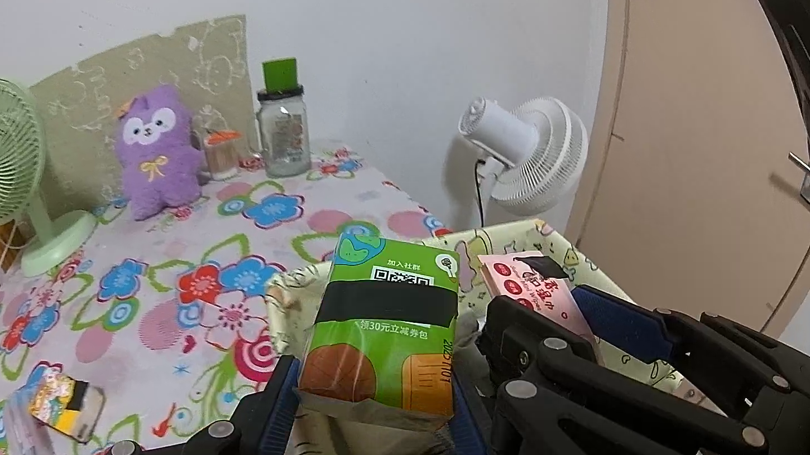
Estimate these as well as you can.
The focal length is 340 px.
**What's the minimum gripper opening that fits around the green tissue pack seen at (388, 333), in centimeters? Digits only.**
4.8

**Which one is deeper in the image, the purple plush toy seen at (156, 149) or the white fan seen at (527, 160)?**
white fan

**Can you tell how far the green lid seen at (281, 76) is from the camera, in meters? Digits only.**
0.427

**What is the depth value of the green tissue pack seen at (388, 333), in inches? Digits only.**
4.4

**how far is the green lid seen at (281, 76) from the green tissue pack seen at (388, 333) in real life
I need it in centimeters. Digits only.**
46.1

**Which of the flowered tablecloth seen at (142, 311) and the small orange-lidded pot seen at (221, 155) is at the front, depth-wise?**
flowered tablecloth

